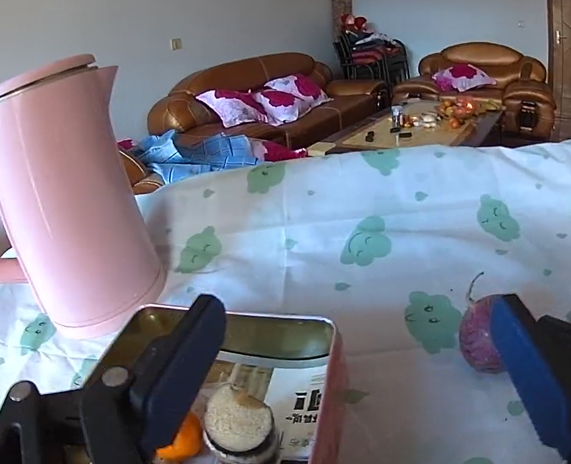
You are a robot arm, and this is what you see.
Give me the depth of the pink tin at (321, 446).
Answer:
0.15 metres
Along the viewing direction, how far away is the spot at (144, 110)?
Answer:
2.52 metres
Could you check if the spot at (420, 36) is closer to the camera than 8 metres? True or false?
Answer:
true
is the small jar at (239, 422) more distant from the lens than the spot at (386, 105)
True or false?
Answer:
false
